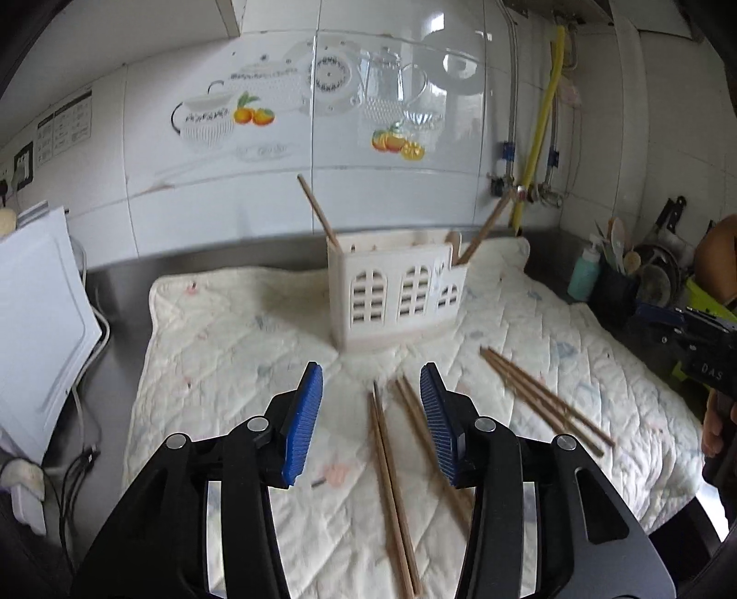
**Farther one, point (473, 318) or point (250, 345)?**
point (473, 318)

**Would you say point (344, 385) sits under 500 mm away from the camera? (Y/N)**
Y

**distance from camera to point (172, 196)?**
358 mm

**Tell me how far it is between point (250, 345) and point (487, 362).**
332 mm

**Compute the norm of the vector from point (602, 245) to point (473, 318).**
385 mm

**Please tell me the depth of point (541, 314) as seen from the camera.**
473 mm

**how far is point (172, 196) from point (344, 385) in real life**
399 mm

